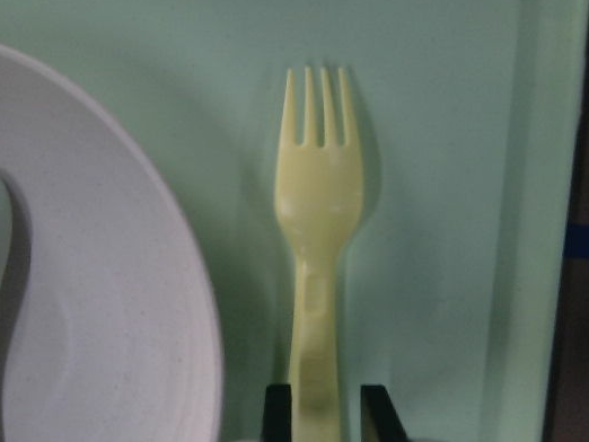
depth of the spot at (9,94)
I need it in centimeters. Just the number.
16.2
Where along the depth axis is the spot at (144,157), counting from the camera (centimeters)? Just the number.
15.0
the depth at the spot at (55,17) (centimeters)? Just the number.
17.3
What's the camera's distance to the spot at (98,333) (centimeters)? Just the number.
17.4
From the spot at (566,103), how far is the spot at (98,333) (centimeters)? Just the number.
16.1
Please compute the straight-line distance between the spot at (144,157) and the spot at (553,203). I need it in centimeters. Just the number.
11.8
